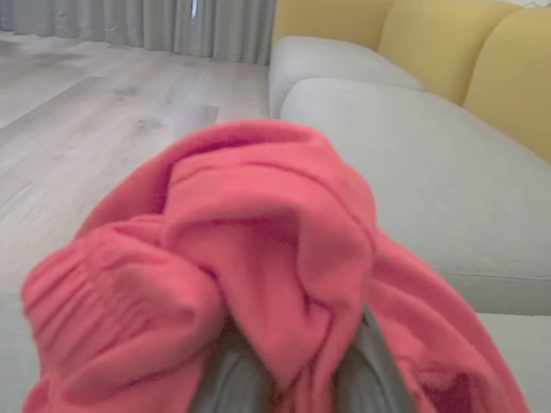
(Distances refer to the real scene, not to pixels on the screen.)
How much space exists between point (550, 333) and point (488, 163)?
49.5 cm

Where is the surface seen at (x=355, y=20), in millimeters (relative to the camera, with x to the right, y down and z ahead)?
(450, -1037, 2531)

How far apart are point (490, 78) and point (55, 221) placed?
1.32 metres

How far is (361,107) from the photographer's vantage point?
43.37 inches

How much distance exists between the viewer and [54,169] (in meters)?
1.39

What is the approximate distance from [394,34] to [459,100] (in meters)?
0.90

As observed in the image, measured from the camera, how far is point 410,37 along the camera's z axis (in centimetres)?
208.4

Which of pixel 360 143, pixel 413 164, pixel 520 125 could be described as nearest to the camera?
pixel 413 164

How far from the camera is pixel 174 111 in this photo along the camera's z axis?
207.9 cm

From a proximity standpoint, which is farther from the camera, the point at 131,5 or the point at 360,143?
the point at 131,5

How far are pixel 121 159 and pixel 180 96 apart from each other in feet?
2.94

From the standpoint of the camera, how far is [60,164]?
1425 millimetres

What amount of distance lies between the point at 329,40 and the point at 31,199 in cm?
169.2

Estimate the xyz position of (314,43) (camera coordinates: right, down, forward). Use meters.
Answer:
(0.189, -0.767, 2.150)

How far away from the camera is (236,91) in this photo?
2598 millimetres

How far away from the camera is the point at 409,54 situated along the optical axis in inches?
80.63

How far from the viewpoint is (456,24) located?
163.1cm

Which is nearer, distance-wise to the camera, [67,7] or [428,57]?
[428,57]

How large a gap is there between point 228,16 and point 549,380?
3.37 meters

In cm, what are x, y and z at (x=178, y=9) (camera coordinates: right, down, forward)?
(-67.8, -139.5, 327.3)

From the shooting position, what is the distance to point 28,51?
276.7 centimetres

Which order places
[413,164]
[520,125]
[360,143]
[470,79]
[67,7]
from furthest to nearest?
[67,7] > [470,79] > [520,125] > [360,143] > [413,164]

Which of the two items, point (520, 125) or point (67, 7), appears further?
point (67, 7)
